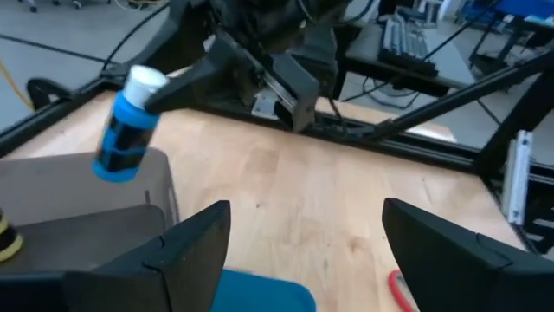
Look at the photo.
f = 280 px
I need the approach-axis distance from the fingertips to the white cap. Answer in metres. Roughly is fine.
0.11 m.

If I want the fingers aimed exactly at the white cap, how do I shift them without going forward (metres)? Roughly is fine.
0.10 m to the left; 0.04 m up.

